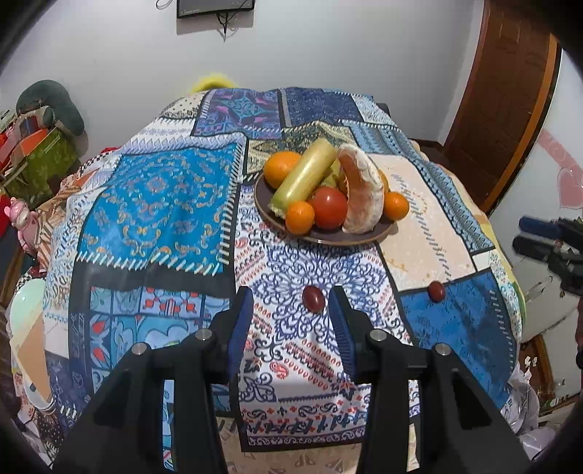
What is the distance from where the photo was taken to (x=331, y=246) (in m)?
0.262

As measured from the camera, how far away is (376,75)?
1.198 meters

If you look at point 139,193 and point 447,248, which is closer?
point 139,193

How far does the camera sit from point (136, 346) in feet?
0.201

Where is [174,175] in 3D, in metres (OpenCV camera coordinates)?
(-0.176, -0.089, 0.295)

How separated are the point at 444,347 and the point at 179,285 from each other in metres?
0.222

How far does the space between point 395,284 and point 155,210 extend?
1.003 ft

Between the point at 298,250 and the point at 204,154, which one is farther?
the point at 204,154

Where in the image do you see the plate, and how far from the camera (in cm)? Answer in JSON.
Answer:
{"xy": [328, 239], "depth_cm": 24.2}

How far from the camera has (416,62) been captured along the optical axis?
3.698 feet

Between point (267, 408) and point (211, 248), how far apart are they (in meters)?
0.179

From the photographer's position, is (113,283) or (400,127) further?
(400,127)

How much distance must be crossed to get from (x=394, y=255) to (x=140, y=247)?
12.14 inches

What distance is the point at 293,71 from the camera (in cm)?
108.8

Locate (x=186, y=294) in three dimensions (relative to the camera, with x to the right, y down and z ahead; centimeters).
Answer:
(-10.4, 5.8, 19.8)

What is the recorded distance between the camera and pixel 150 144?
364mm

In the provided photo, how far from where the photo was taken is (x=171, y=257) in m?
0.218

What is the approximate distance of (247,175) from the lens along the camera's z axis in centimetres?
34.2
